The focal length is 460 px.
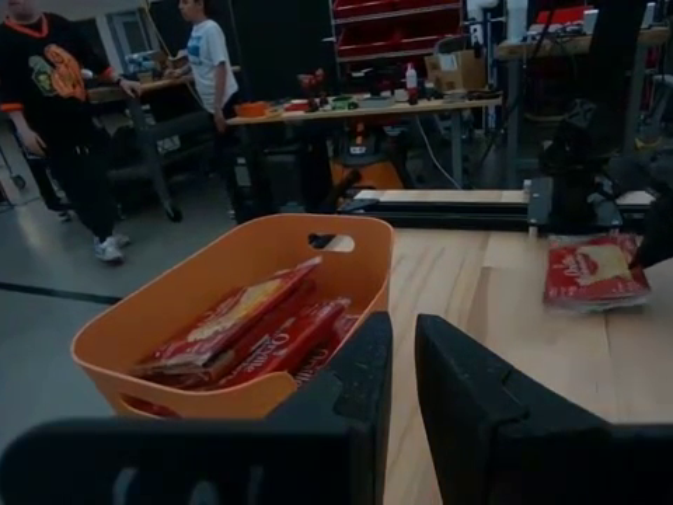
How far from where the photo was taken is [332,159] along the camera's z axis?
3303 mm

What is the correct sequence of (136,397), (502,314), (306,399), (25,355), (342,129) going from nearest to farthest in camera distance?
(306,399), (136,397), (502,314), (25,355), (342,129)

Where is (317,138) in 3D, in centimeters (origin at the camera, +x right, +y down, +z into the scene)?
(-13.1, -82.2, 329.8)

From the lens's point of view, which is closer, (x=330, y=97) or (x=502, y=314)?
(x=502, y=314)

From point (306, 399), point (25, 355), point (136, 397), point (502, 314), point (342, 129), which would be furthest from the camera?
point (342, 129)

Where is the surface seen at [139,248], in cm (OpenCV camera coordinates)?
(-137.5, -2.3, 327.5)

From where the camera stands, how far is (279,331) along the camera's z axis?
0.411 m

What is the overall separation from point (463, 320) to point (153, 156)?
359.7cm

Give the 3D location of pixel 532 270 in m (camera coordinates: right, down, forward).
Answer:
(0.257, 0.023, 0.577)

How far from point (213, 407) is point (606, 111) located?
1.854 ft

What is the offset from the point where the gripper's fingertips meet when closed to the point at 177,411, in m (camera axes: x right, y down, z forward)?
(-0.120, 0.083, 0.190)

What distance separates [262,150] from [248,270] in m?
2.850

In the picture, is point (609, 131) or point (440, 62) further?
point (440, 62)

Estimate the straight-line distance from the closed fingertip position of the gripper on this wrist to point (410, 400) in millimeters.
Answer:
349

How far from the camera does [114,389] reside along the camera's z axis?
32.4 centimetres

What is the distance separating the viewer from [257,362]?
370mm

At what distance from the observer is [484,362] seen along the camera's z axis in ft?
0.247

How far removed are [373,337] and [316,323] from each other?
32.4 cm

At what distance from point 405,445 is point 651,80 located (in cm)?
342.6

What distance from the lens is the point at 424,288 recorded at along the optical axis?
0.584 metres

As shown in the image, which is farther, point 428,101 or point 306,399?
point 428,101

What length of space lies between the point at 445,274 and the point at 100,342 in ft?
1.340

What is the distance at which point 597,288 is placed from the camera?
1.621 feet

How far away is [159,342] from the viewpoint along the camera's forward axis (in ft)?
1.386

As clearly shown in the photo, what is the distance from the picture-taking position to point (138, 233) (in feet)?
11.666

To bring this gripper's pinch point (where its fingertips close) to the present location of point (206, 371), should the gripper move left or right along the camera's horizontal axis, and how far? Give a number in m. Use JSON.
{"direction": "left", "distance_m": 0.116}

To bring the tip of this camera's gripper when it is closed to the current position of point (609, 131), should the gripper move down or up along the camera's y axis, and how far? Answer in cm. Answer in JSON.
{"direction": "up", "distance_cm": 17.6}
